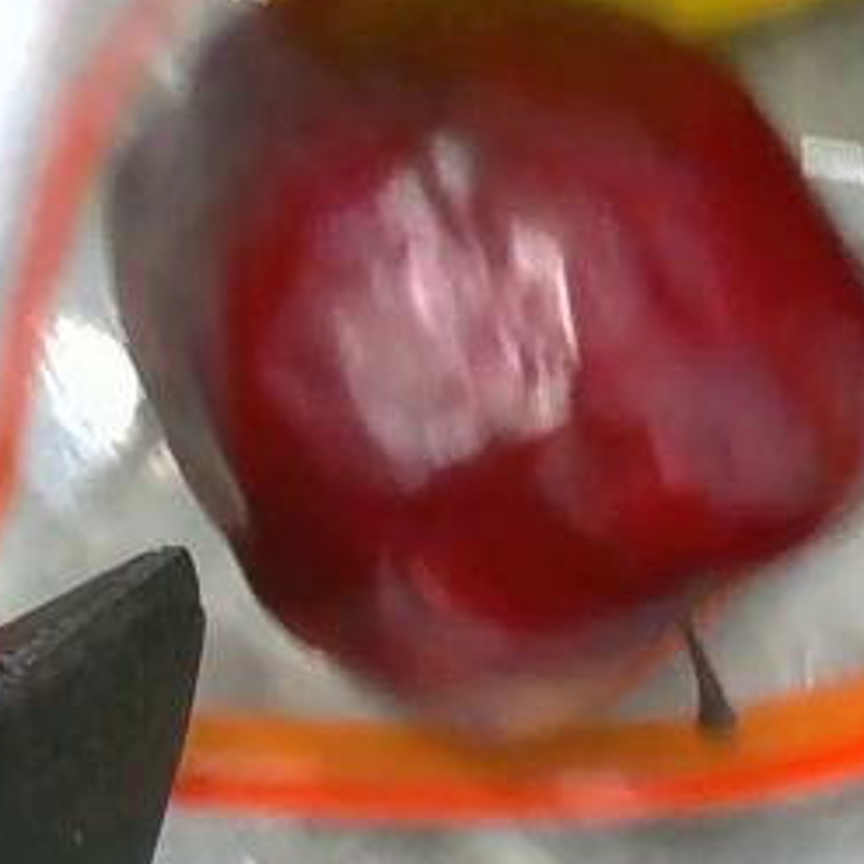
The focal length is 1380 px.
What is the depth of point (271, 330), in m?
0.132
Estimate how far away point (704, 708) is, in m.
0.189
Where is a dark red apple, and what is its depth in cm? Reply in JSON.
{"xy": [512, 348], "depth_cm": 13.0}
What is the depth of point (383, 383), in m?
0.130
